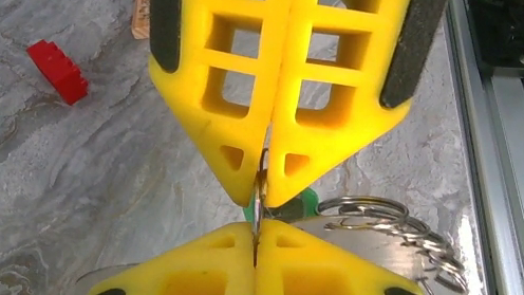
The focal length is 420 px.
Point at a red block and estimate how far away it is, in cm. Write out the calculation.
Location: (61, 71)
Edge pixels: (48, 78), (70, 60)
Apparent size = √((70 - 48)² + (78 - 60)²) = 28 px
Real size ≈ 2.4 cm
Depth = focal length × real size / apparent size = 420 × 2.4 / 28 = 36.0 cm
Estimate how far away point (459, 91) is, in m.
0.327
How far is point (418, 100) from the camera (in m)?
0.324
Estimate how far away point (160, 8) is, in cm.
7.6
